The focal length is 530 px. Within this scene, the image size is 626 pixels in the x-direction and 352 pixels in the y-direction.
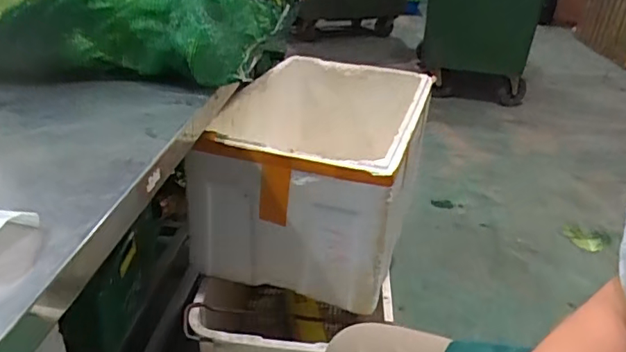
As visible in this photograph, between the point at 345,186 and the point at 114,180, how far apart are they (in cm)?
45.6

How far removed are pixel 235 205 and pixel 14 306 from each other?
27.58 inches

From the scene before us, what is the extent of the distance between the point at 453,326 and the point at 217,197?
98.1 centimetres

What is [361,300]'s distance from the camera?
1.138 meters

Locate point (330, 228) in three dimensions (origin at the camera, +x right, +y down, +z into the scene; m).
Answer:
(0.035, 0.103, 1.048)

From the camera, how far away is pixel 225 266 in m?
1.100

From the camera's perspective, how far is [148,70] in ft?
3.099

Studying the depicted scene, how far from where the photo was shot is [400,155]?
1.117 m

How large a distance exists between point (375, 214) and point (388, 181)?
69mm

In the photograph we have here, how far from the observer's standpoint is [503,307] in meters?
1.839

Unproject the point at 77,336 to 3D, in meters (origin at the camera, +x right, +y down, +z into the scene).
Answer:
(-0.461, 0.315, 1.045)

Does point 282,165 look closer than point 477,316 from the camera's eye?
Yes

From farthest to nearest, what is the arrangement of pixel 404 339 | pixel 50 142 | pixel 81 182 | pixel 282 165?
pixel 282 165
pixel 50 142
pixel 81 182
pixel 404 339

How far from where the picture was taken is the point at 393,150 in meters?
1.096

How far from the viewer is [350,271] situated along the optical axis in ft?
3.603

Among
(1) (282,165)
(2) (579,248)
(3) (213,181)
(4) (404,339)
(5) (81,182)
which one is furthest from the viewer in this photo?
(2) (579,248)

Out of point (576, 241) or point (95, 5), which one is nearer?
point (95, 5)

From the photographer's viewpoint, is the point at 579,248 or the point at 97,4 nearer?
the point at 97,4

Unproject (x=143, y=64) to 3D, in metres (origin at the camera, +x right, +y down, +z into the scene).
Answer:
(-0.298, -0.196, 0.937)

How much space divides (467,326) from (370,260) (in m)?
0.852

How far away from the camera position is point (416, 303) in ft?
5.615

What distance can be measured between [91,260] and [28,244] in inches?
20.33

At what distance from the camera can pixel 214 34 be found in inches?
33.98
